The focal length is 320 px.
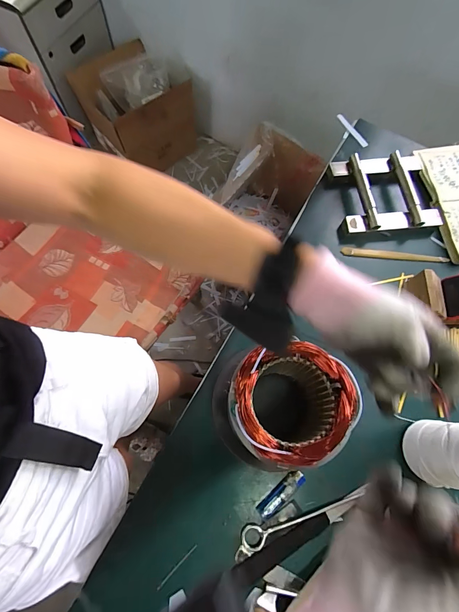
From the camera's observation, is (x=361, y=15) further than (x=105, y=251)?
Yes

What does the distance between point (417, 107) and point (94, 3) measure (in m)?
1.261

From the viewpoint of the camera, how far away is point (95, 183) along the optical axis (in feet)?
0.807

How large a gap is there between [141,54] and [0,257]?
1013 millimetres

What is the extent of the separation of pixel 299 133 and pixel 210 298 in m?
0.807

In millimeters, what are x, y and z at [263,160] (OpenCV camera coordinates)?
(127, -537, 1165)

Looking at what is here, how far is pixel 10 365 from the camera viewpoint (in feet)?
1.044

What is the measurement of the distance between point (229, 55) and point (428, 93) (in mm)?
800

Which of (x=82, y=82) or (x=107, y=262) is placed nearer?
(x=107, y=262)

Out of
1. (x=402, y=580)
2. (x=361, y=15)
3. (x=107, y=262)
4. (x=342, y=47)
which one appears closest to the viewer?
(x=402, y=580)

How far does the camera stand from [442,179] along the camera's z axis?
67.0 cm

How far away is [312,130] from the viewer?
1.334 meters

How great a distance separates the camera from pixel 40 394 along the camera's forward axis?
0.328 m

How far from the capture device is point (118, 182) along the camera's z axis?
251 millimetres

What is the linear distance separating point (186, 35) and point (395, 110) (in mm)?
914

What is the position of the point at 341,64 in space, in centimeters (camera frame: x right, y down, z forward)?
(42.4, -91.4, 119.4)

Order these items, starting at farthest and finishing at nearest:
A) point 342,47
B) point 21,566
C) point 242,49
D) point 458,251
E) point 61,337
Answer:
point 242,49 → point 342,47 → point 458,251 → point 61,337 → point 21,566

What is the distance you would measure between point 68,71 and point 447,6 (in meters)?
1.342

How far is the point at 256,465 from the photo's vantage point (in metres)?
0.486

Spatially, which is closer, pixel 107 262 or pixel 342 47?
pixel 107 262

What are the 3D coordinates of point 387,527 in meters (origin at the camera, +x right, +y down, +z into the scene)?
(0.111, 0.156, 0.222)

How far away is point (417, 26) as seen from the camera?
95.5 centimetres

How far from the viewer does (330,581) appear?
19.2cm
